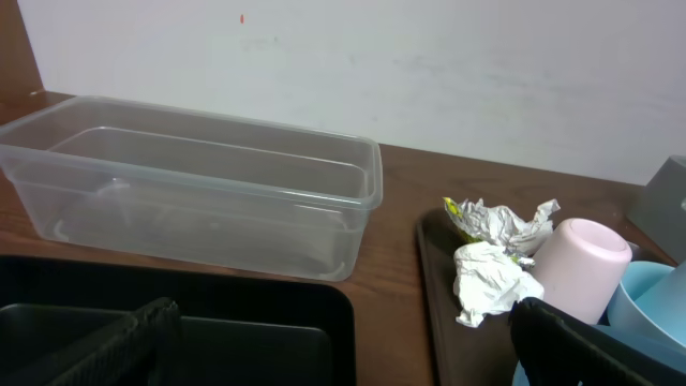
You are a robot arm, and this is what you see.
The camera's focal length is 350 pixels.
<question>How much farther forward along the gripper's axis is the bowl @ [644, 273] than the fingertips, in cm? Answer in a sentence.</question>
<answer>The forward distance from the fingertips along the approach axis to the bowl @ [644, 273] is 19.7 centimetres.</answer>
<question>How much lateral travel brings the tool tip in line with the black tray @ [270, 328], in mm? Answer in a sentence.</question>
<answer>Lining my fingers up with the black tray @ [270, 328] takes a sideways move of 58 millimetres left.</answer>
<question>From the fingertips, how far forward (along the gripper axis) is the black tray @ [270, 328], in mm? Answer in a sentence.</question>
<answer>Moving straight along its axis, the tool tip reaches the level of the black tray @ [270, 328] after 126 millimetres.</answer>
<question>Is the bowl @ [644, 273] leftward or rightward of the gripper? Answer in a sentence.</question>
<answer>The bowl @ [644, 273] is positioned to the gripper's right.</answer>
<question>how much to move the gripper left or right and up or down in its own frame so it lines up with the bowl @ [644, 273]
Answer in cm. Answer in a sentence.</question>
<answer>The alignment correction needed for the bowl @ [644, 273] in the tool frame is 29.2 centimetres right and 14.5 centimetres down.</answer>
